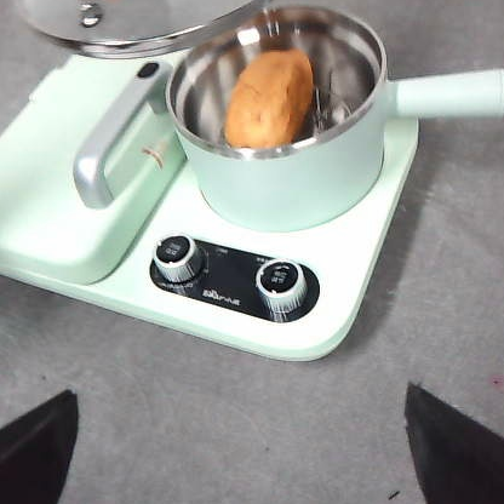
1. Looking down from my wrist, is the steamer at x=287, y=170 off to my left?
no
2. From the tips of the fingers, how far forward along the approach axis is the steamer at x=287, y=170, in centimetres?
25.6
